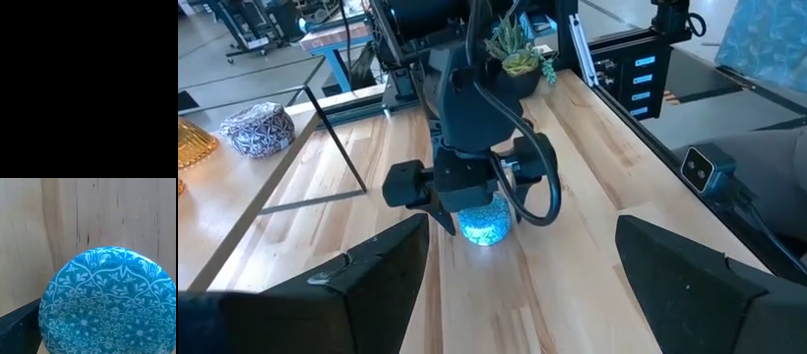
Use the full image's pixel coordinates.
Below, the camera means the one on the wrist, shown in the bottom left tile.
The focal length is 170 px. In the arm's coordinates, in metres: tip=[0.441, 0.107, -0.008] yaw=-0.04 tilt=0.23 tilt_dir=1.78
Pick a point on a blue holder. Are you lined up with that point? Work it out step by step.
Blue holder: at (111, 308)
Spot straight below the gripper: (115, 303)
Offset right in the picture ≈ -0.004 m
Offset up in the picture ≈ 0.009 m (as if seen from straight overhead; perspective puts the point's pixel below the landing spot)
Picture right, in the arm's axes = (cos(yaw), sin(yaw)) = (cos(-0.04), sin(-0.04)) = (0.999, -0.040)
Picture up, in the arm's axes = (-sin(yaw), cos(yaw)) = (0.040, 0.999)
Move = offset right * picture right + offset up * picture up = -0.004 * (0.999, -0.040) + 0.009 * (0.040, 0.999) = (-0.004, 0.009) m
Goal = tip + move = (0.441, 0.107) + (-0.004, 0.009) = (0.437, 0.116) m
Length of the move = sqrt((-0.004)^2 + 0.009^2) = 0.010 m
Lined up (within 0.02 m)? 0.010 < 0.02, so yes
